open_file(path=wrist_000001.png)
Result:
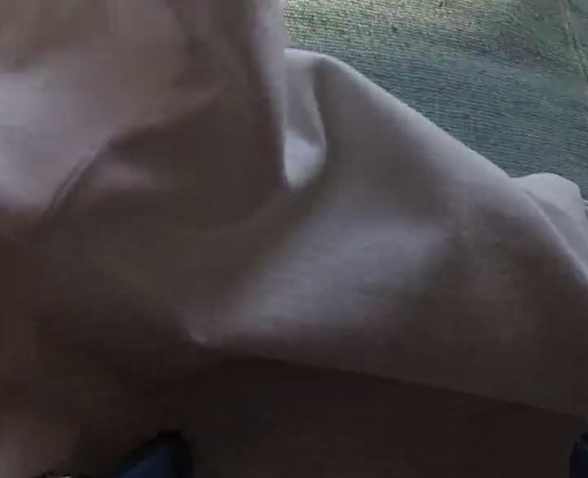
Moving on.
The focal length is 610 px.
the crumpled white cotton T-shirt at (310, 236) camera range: 4.8 inches
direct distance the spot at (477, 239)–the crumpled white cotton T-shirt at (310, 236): 1.4 inches
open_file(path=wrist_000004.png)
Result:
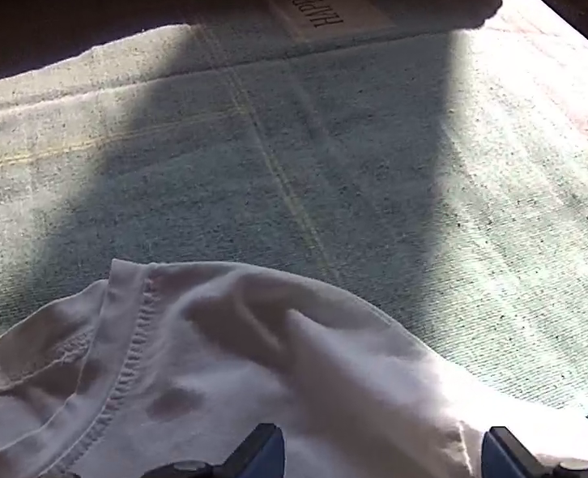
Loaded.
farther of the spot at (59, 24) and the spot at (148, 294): the spot at (59, 24)
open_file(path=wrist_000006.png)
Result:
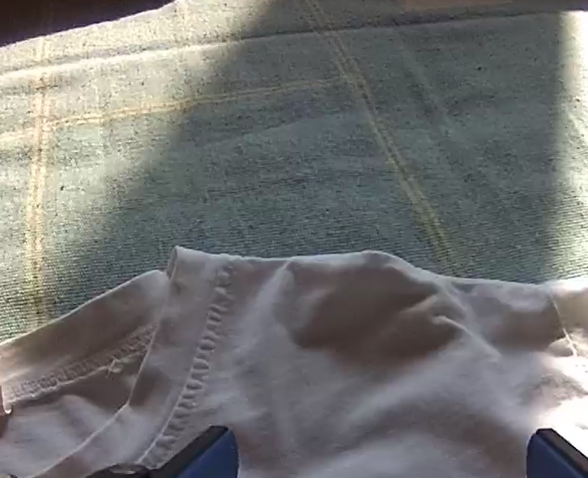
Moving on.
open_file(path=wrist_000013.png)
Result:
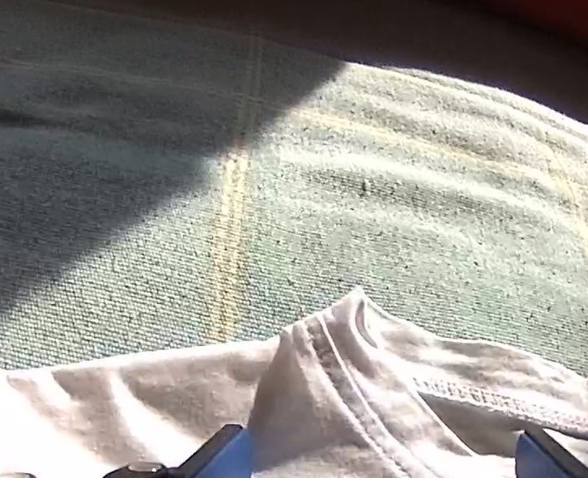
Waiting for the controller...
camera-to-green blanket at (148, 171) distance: 8.4 inches
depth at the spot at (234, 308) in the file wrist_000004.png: 9.5 inches
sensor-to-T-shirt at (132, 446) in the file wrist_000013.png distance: 5.5 inches
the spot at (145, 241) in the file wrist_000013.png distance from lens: 7.6 inches
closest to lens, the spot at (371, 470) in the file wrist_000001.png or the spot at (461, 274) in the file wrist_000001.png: the spot at (461, 274) in the file wrist_000001.png
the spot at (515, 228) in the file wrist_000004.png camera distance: 11.8 inches
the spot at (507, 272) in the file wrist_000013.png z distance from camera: 8.8 inches
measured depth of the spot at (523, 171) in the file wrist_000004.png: 12.8 inches
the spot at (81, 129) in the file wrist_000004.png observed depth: 12.9 inches
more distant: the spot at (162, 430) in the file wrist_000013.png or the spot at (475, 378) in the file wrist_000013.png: the spot at (475, 378) in the file wrist_000013.png
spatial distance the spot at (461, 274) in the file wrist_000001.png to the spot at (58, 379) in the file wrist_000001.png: 3.6 inches
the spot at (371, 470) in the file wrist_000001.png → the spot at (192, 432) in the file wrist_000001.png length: 1.8 inches
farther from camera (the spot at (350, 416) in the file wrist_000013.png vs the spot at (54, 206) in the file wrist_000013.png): the spot at (54, 206) in the file wrist_000013.png
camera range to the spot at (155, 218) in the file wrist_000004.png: 11.3 inches
